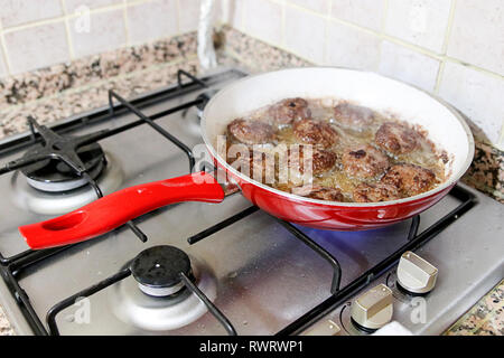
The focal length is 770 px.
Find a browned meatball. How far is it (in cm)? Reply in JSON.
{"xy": [410, 179], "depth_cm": 73.8}
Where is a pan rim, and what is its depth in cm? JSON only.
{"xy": [337, 203], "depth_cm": 65.1}
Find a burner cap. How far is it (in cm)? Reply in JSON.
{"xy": [62, 171], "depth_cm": 79.4}
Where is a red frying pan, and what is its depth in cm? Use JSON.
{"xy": [264, 195], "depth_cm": 67.3}
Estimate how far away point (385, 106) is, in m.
0.844
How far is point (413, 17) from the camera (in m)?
0.806
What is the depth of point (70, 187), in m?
0.786
